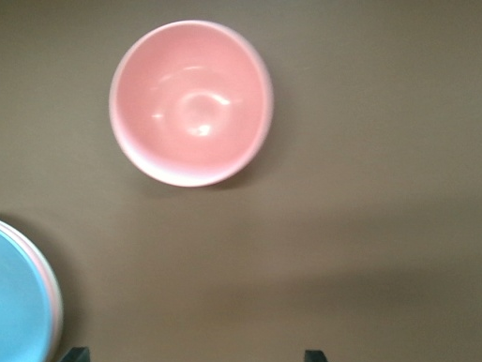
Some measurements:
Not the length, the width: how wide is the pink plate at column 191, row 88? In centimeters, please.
13.9cm

